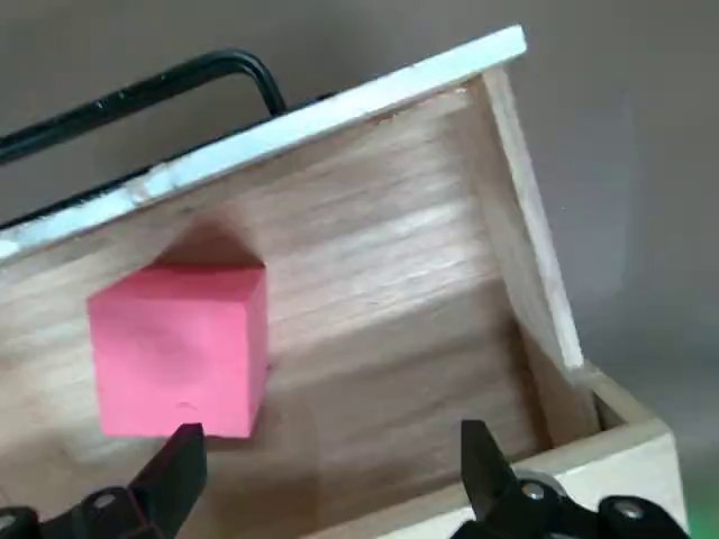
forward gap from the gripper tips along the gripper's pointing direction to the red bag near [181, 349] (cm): 1.2
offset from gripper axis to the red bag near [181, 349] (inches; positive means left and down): 2.3, -0.9
